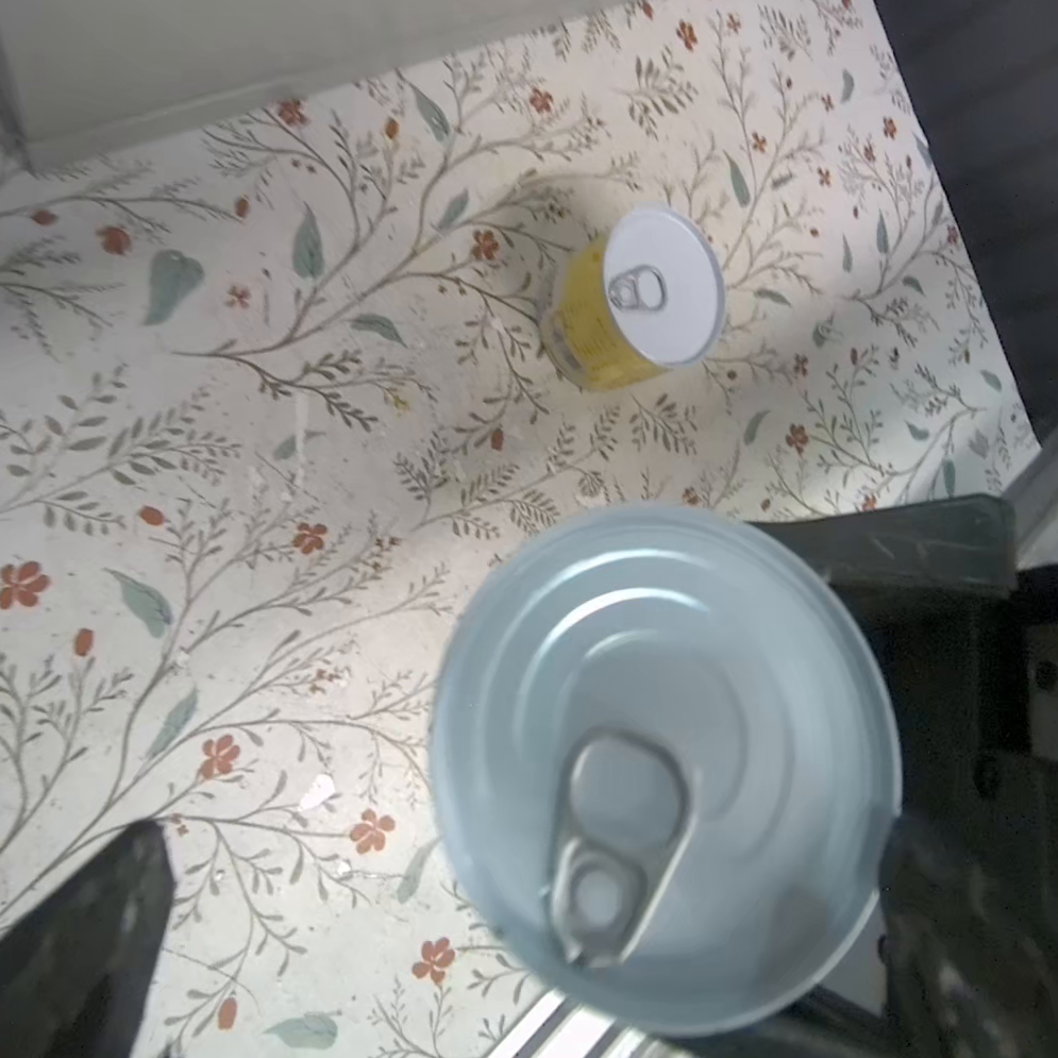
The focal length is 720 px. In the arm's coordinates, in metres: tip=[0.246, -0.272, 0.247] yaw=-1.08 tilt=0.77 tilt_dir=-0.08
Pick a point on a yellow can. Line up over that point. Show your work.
Yellow can: at (638, 307)
Going straight down, the gripper lands at: (441, 807)
Gap right in the picture ≈ 0.155 m
Gap up in the picture ≈ 0.150 m
Picture right, in the arm's axes = (cos(yaw), sin(yaw)) = (cos(-1.08), sin(-1.08)) = (0.471, -0.882)
Picture up, in the arm's axes = (-sin(yaw), cos(yaw)) = (0.882, 0.471)
Move = gap right · picture right + gap up · picture up = 0.155 · (0.471, -0.882) + 0.150 · (0.882, 0.471) = (0.205, -0.066) m
Target = tip + move = (0.246, -0.272) + (0.205, -0.066) = (0.451, -0.338) m
Distance to move = √(0.205² + (-0.066)²) = 0.215 m
Lined up already (within 0.02 m)? 0.215 ≥ 0.02, so no
